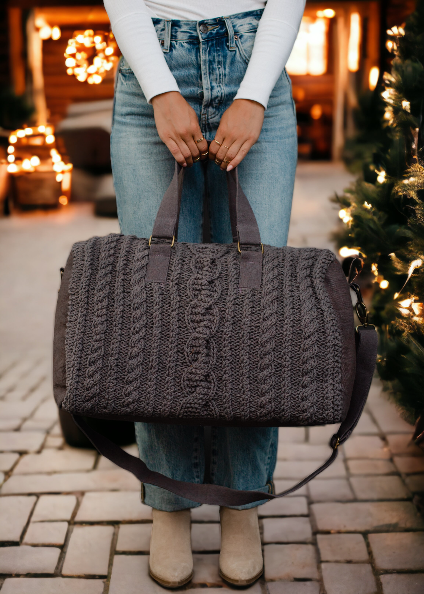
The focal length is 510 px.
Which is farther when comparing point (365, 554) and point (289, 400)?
point (365, 554)

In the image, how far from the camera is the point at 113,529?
1.47m

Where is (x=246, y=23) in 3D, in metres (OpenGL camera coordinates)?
(0.08, 0.60, -1.12)

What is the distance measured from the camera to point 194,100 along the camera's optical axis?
44.8 inches

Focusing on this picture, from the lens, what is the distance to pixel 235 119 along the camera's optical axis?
1.05 m

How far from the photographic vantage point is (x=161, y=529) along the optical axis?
1.28 metres

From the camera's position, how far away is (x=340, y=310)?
1023 millimetres

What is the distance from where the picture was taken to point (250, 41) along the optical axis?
1.12 meters

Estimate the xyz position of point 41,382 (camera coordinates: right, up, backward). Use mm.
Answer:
(-829, -414, -2459)

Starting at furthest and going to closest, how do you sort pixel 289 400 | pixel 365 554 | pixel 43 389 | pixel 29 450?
pixel 43 389 > pixel 29 450 > pixel 365 554 > pixel 289 400

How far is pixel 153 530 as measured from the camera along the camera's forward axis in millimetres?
1304

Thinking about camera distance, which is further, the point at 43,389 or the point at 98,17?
the point at 98,17

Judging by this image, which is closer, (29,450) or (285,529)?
(285,529)

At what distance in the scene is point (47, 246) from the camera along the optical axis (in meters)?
3.90

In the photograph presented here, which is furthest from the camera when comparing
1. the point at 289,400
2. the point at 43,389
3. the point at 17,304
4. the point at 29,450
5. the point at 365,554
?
the point at 17,304

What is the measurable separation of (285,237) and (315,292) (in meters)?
0.26

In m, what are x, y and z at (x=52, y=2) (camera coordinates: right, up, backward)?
(-1.28, 2.36, -4.06)

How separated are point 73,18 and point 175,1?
3133mm

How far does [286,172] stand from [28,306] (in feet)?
8.21

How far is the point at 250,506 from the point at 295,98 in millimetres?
8913

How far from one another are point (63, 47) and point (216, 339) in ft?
10.8

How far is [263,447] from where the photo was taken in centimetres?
124

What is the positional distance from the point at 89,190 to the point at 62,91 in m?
0.73
